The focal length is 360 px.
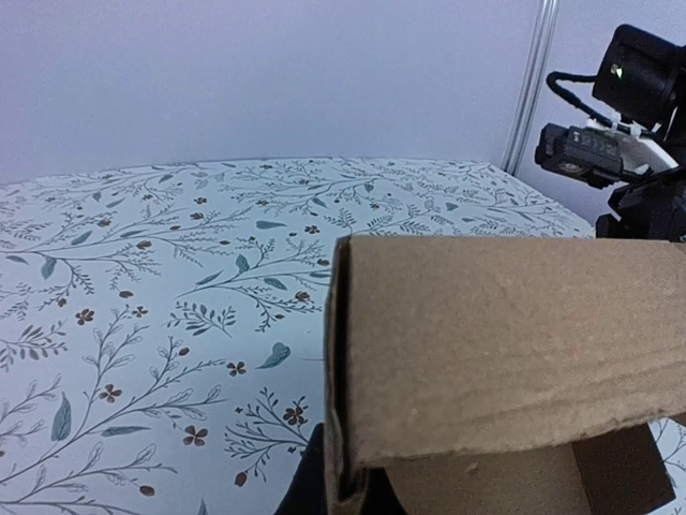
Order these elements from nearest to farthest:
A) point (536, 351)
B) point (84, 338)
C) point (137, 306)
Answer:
point (536, 351) < point (84, 338) < point (137, 306)

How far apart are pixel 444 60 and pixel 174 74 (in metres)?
0.455

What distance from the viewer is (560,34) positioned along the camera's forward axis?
22.81 inches

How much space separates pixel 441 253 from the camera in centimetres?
7.6

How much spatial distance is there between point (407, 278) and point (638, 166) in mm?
206

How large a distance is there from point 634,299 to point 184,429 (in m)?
0.208

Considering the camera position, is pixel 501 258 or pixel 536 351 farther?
pixel 501 258

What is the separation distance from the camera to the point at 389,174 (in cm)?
57.1

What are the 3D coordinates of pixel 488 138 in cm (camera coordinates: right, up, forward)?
(31.8, 24.2, 71.5)

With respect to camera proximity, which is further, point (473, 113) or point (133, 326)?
point (473, 113)

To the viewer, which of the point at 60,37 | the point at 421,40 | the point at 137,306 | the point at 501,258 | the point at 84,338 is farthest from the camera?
the point at 421,40

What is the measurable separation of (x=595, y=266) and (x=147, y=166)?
55.3cm

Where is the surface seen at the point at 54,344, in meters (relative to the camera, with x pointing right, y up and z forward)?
(-0.202, -0.066, 0.199)

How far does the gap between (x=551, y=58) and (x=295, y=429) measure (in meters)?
0.820

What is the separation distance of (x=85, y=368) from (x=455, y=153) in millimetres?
707

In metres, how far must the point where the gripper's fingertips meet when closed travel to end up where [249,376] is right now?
0.138

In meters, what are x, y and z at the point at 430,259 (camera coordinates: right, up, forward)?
(0.019, -0.001, 0.075)

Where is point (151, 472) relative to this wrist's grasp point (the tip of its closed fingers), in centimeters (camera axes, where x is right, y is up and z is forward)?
(-9.7, -6.1, 5.5)

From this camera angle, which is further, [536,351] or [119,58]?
[119,58]

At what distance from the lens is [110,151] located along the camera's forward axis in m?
0.454

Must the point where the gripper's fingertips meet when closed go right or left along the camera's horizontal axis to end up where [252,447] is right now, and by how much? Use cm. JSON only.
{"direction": "left", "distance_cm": 4.7}

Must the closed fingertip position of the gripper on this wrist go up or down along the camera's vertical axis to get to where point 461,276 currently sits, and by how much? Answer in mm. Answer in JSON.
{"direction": "up", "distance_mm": 48}

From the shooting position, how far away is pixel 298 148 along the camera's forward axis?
0.574 metres

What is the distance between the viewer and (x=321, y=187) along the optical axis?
48.6 centimetres

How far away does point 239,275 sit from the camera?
0.300 m

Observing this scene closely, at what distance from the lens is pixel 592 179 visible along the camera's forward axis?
0.616ft

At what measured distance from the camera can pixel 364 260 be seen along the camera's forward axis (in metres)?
0.075
